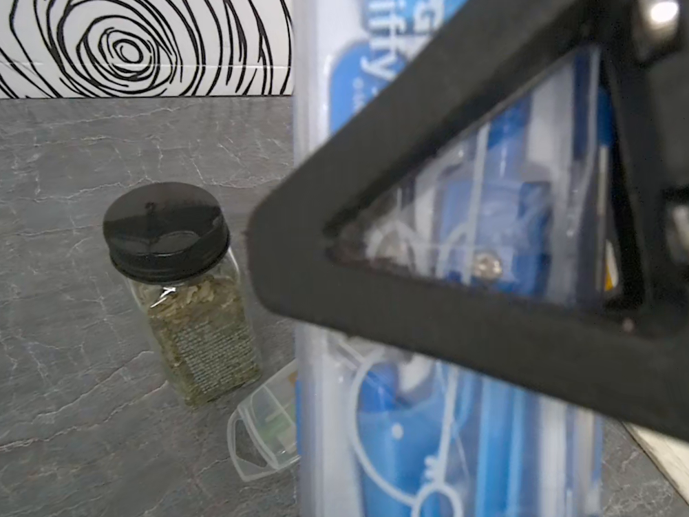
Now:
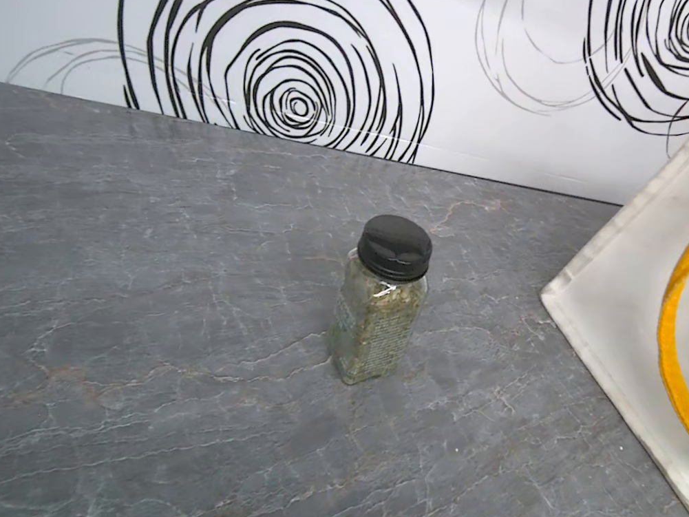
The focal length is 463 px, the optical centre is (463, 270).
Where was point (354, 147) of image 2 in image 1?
[219, 89]
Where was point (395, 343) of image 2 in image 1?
[232, 350]
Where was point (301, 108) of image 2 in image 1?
[131, 52]
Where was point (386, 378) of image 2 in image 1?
[247, 388]
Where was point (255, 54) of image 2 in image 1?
out of view
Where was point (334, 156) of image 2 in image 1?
[185, 106]
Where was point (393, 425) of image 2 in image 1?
[256, 450]
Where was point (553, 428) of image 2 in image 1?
hidden
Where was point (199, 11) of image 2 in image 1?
out of view
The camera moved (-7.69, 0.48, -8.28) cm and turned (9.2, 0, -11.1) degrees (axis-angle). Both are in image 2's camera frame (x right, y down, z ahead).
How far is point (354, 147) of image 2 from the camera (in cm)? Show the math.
Same point in image 1: (219, 89)
Lens distortion: small, but non-square pixels can throw off triangulation
Depth by eye ~ 55.9 cm
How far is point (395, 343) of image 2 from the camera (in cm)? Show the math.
Same point in image 1: (232, 350)
Lens distortion: small
Corrected for the turn = (232, 350) rotated by (-9.2, 0, 11.1) degrees = (205, 380)
Parallax in x = 205 - 395 = -190 px
Pixels from centre = 205 - 463 = -258 px
Depth = (focal length * move right - pixels from centre * move ahead) / parallax = (463 * (-7.69) - (-258) * (-8.28)) / (-190) = (-3560.47 - 2136.24) / (-190) = -5696.71 / (-190) = 30.0 cm
